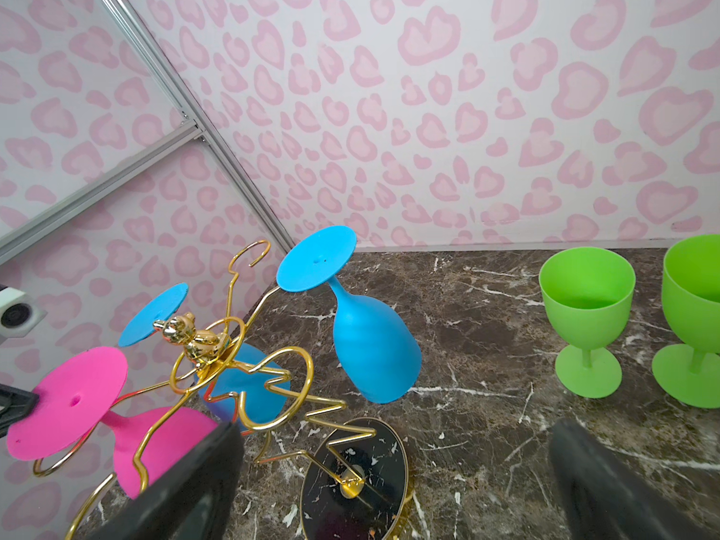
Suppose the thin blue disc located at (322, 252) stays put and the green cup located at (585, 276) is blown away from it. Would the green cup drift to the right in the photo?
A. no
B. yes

B. yes

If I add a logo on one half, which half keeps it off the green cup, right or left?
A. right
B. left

B. left

